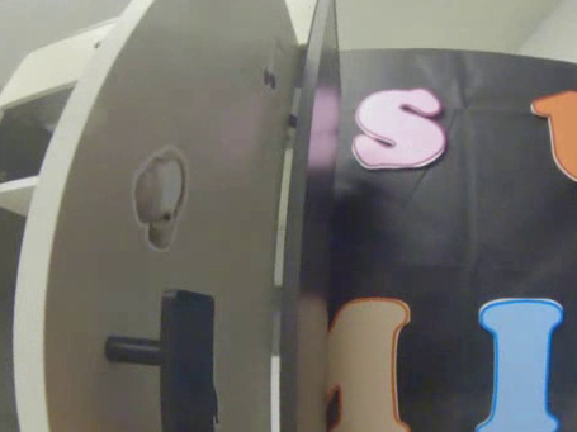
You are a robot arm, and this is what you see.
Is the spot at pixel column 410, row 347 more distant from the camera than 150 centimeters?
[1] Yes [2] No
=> 2
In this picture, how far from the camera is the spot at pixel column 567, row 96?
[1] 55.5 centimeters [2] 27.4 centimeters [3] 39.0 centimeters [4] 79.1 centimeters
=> 4
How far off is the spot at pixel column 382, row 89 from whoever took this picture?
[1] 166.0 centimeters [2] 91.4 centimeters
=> 2
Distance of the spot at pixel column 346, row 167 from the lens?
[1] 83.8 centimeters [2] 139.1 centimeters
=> 1
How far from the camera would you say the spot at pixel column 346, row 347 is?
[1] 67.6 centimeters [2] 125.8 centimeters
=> 1
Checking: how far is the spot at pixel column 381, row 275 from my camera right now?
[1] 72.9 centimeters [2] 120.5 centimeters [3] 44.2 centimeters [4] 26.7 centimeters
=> 1
